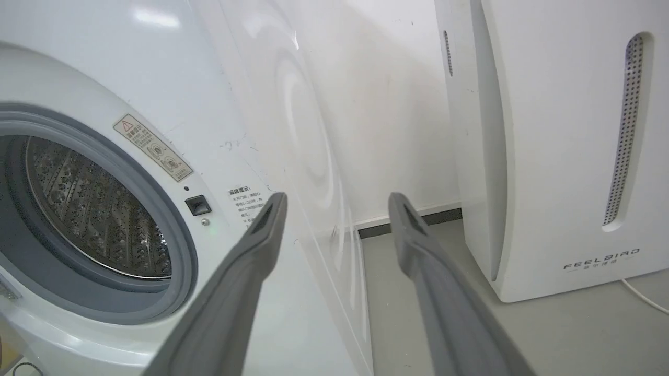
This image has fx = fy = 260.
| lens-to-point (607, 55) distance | 318 mm |
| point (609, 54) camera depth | 317 mm |
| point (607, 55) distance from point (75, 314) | 882 mm |
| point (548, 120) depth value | 359 mm |
